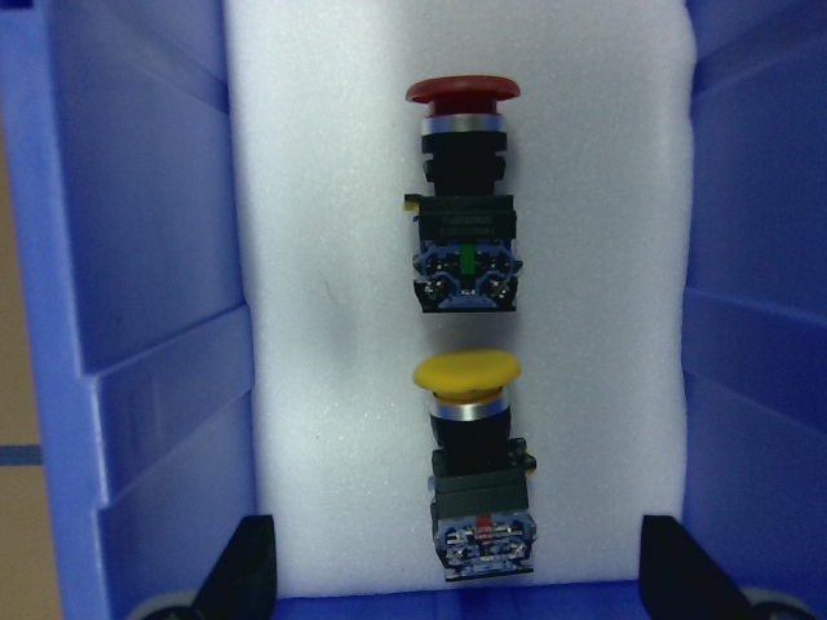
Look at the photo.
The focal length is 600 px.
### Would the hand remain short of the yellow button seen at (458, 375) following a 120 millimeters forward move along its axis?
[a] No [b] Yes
[a]

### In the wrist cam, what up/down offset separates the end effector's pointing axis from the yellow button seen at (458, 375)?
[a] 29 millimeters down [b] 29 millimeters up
[b]

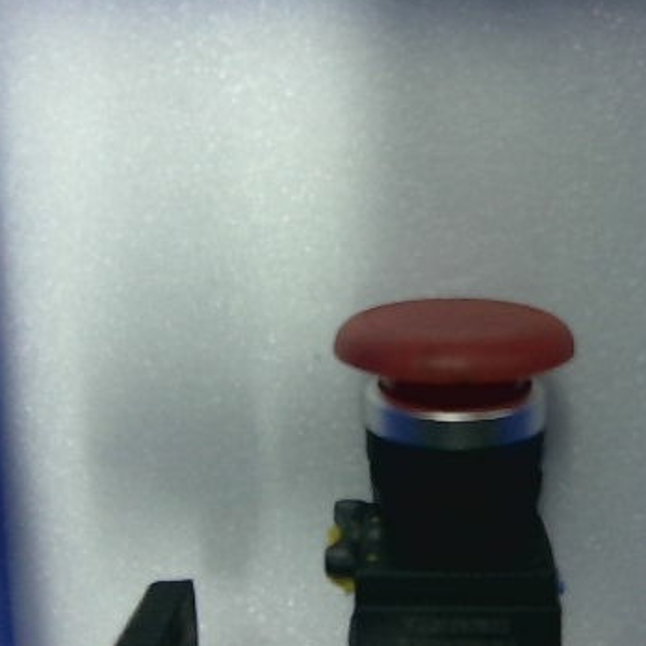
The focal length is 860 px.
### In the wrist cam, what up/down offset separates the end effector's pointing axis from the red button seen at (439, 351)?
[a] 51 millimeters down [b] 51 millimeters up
[b]

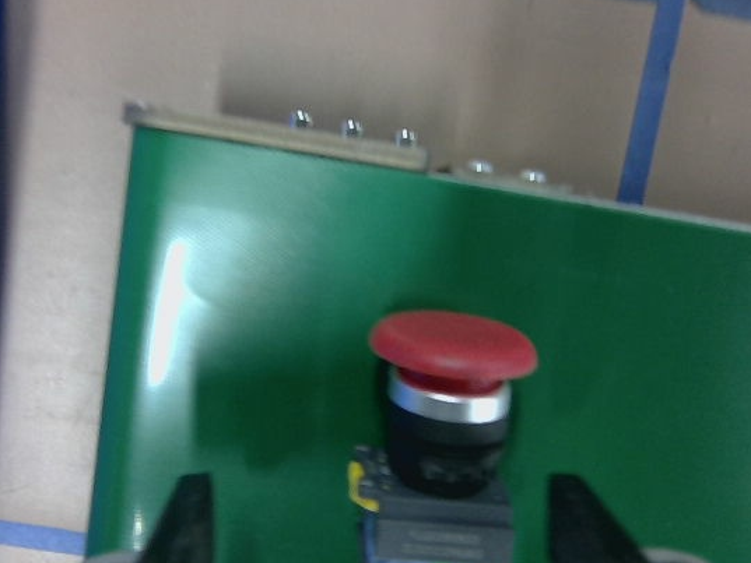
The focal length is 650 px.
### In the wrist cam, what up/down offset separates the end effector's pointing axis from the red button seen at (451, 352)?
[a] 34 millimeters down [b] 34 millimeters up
[b]

